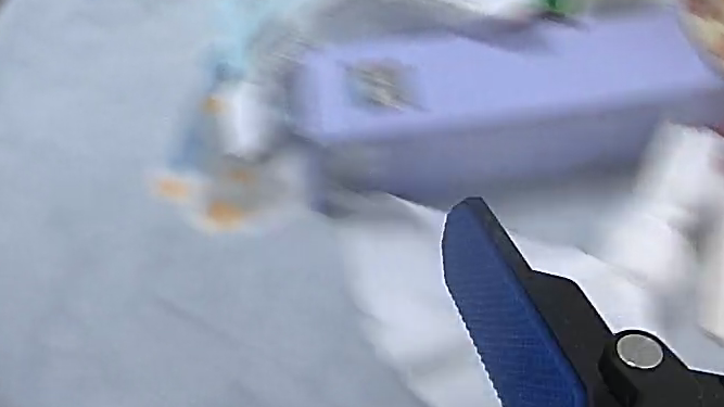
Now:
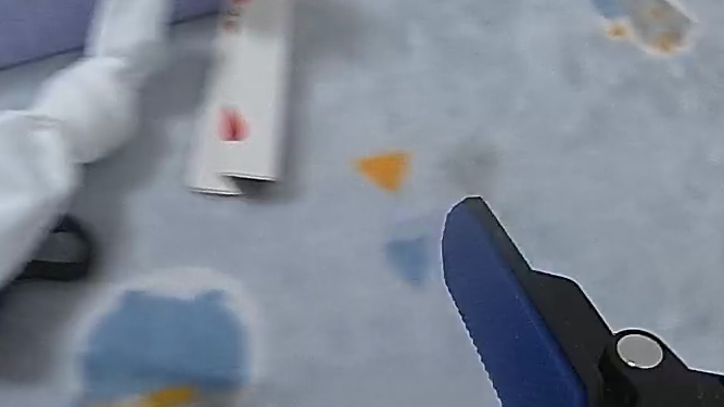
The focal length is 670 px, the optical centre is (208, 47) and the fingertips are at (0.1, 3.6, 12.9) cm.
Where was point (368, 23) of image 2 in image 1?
out of view
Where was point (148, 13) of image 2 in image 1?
[707, 164]
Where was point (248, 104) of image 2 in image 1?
out of view
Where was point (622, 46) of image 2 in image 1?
out of view
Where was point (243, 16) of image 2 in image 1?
out of view
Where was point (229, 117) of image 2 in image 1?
out of view
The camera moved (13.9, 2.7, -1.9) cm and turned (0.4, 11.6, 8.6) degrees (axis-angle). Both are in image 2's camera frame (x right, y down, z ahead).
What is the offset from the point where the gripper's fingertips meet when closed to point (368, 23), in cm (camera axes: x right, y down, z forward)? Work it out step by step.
Match in image 1: out of view, so can't triangulate
Depth ≈ 23.3 cm
Right of the camera = (x - centre x) * depth / focal length = (368 - 208) * 23.3 / 670 = 5.6 cm
Down from the camera = (y - centre y) * depth / focal length = (23 - 47) * 23.3 / 670 = -0.8 cm
From the fingertips = (right, down, depth) - fingertips = (5.6, -0.8, 23.3) - (0.1, 3.6, 12.9) = (5.5, -4.4, 10.4) cm
Between the fingers? no
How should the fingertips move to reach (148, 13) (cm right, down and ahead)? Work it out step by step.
Match in image 1: (707, 164)
Lens distortion: too large to triangulate
Depth ≈ 20.4 cm
Right of the camera = (x - centre x) * depth / focal length = (148 - 208) * 20.4 / 670 = -1.8 cm
Down from the camera = (y - centre y) * depth / focal length = (13 - 47) * 20.4 / 670 = -1.0 cm
From the fingertips = (right, down, depth) - fingertips = (-1.8, -1.0, 20.4) - (0.1, 3.6, 12.9) = (-1.9, -4.6, 7.5) cm
Between the fingers? no
